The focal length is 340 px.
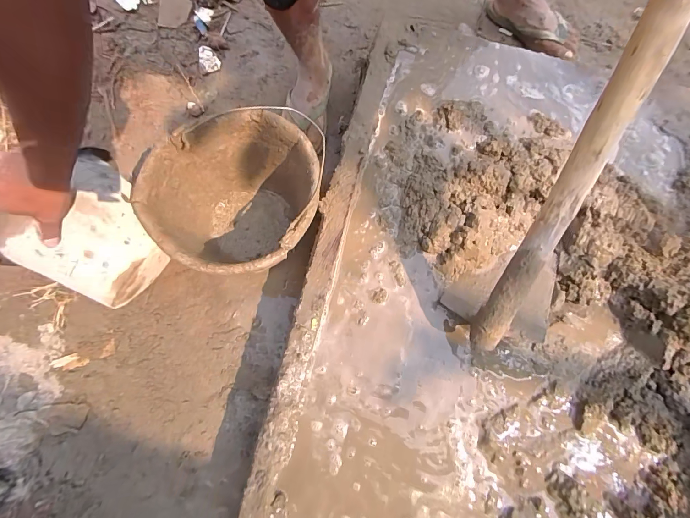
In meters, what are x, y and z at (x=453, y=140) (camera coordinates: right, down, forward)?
(0.221, -0.242, 0.697)

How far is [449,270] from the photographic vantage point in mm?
643

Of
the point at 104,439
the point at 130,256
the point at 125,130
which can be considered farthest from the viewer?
the point at 125,130

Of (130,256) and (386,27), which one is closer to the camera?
(130,256)

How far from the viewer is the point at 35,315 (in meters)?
0.729

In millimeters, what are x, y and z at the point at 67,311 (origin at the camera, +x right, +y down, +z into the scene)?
(-587, 112, 724)

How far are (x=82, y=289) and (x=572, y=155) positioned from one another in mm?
729

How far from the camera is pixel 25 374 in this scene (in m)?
0.707

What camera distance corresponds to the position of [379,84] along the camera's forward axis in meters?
0.704

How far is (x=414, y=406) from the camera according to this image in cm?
61.0

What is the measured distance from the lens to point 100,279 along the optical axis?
567 mm

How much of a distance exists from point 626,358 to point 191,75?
1.136m

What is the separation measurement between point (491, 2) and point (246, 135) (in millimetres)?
774

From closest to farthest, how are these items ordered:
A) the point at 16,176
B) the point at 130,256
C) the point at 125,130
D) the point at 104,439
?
the point at 16,176 → the point at 130,256 → the point at 104,439 → the point at 125,130

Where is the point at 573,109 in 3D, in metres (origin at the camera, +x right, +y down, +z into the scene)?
(0.478, -0.312, 0.718)

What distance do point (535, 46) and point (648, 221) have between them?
501 millimetres

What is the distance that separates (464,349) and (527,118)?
49.0 cm

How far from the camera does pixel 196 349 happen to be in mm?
725

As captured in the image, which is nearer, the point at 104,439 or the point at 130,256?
the point at 130,256

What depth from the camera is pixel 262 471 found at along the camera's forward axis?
56.6cm

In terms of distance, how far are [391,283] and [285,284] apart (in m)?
0.247

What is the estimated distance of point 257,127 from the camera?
0.635 m

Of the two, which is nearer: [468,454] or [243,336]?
[468,454]
